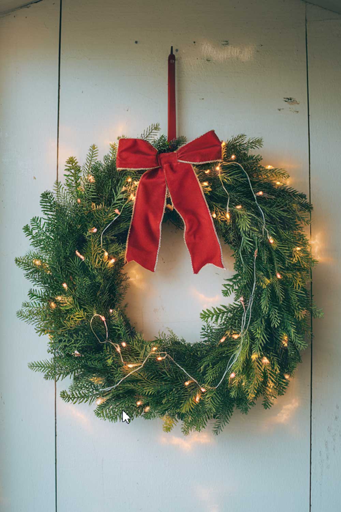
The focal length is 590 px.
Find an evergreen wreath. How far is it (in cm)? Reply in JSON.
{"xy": [168, 357], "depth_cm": 98.5}
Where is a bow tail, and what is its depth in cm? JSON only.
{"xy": [193, 216], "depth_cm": 98.1}
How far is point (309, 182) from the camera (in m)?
1.07
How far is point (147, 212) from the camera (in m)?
0.98
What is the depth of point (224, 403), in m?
0.97
